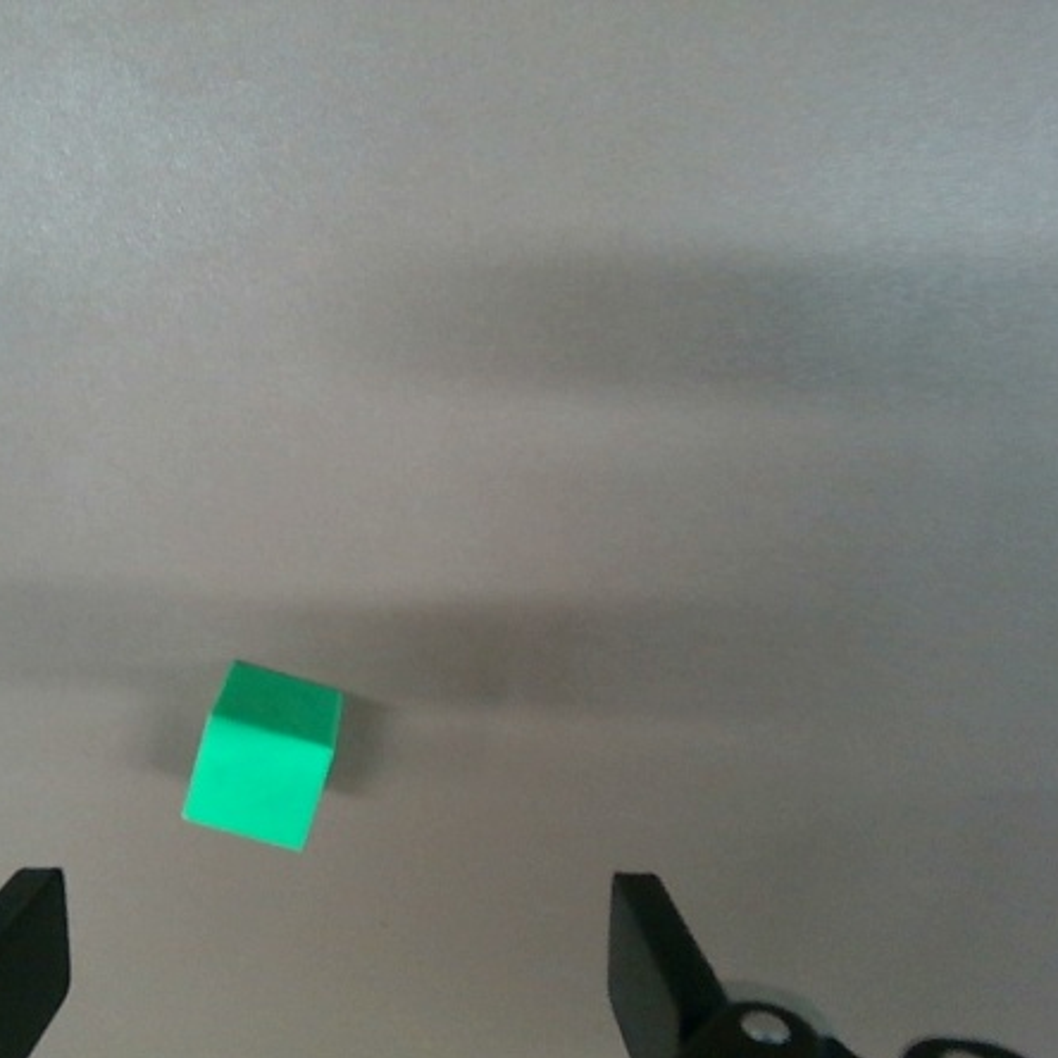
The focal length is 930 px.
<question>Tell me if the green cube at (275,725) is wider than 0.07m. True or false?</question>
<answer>False.</answer>
